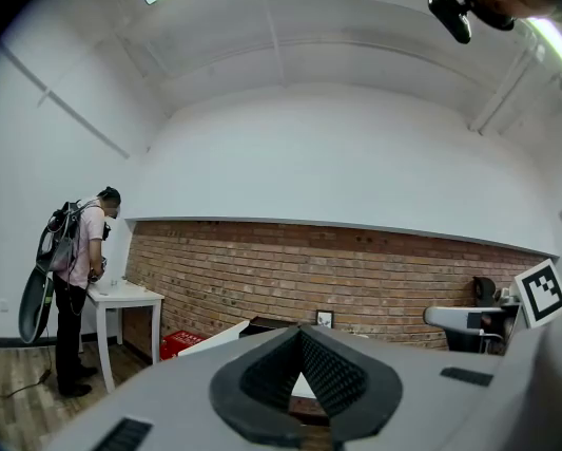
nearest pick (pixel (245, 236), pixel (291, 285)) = pixel (291, 285)
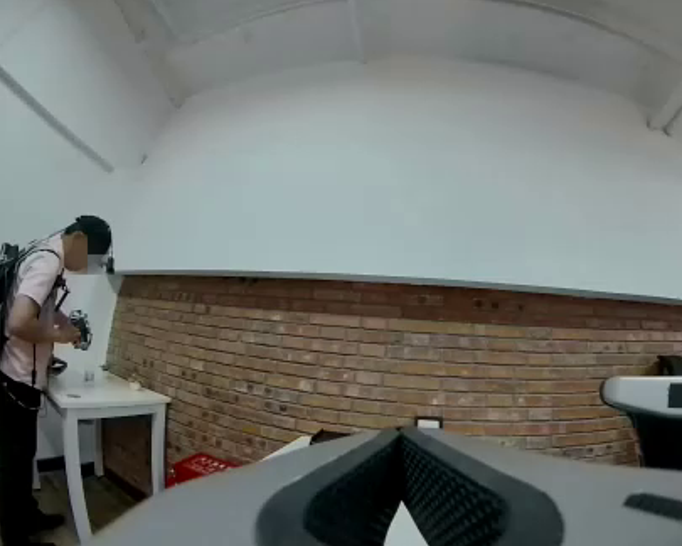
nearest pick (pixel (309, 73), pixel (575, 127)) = pixel (575, 127)
